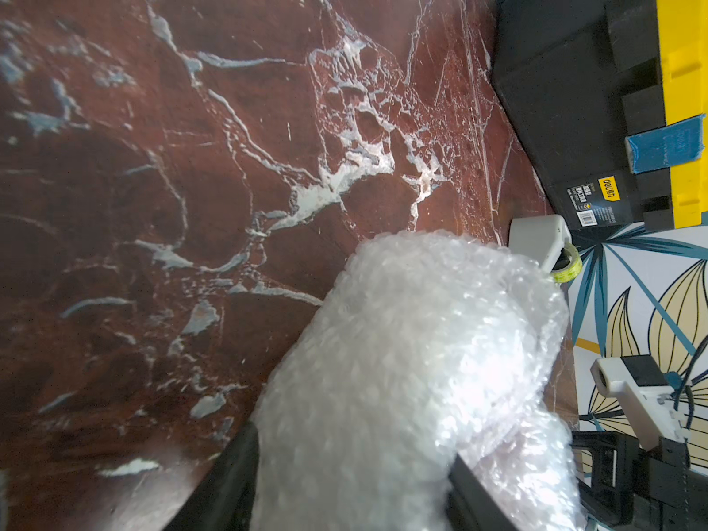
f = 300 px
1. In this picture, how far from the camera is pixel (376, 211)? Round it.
About 19 cm.
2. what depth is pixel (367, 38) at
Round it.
About 20 cm.
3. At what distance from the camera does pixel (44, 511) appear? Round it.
About 8 cm.
